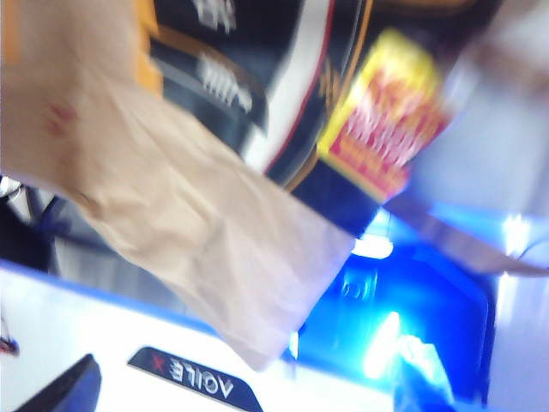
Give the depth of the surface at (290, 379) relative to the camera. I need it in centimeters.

29.4cm

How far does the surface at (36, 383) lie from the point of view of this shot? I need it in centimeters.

44.1cm

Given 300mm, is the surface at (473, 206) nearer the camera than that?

yes

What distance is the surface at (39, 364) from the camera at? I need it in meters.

0.436m

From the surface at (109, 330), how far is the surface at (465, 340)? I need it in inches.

12.4in

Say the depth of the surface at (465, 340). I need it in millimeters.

237mm

